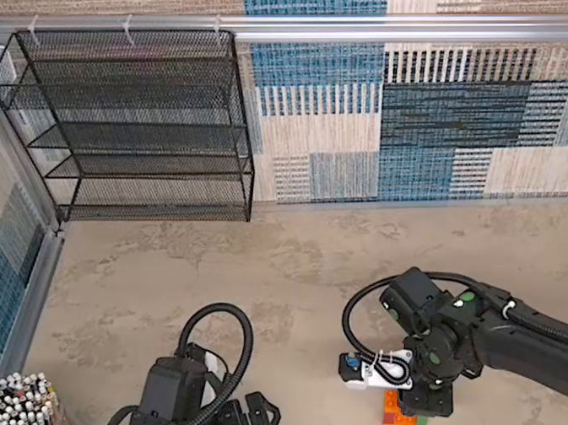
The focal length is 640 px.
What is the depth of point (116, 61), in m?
1.02
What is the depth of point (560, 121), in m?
1.14
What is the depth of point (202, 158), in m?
1.19
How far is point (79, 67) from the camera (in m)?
1.03
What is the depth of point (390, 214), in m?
1.22
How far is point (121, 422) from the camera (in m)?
0.67
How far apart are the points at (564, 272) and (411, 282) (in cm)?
50.0
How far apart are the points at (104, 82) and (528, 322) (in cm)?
79.7
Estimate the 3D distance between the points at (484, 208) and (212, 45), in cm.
59.2
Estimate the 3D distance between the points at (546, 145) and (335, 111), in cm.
40.1
